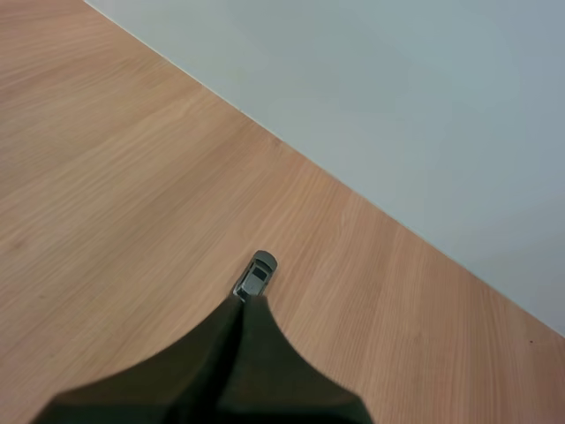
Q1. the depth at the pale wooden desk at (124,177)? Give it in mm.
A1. 347 mm

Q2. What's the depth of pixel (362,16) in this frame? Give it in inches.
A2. 14.2 in

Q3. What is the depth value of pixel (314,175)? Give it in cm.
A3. 48.3 cm

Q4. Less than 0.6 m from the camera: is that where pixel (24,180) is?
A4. Yes

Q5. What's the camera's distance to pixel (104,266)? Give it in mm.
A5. 288 mm

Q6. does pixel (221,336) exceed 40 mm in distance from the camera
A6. Yes

